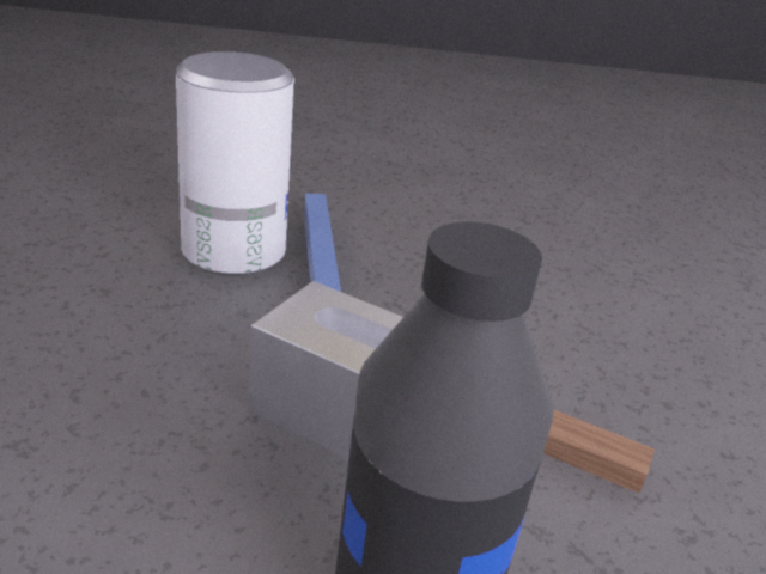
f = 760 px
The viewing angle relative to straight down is 59°.
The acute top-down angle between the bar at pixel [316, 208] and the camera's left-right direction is 82°.
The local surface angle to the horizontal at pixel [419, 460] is 90°.
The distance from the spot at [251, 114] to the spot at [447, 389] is 26 centimetres.
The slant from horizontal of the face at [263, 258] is 90°.
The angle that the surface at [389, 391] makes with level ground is 63°.
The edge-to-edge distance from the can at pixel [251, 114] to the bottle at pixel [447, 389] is 22 centimetres.
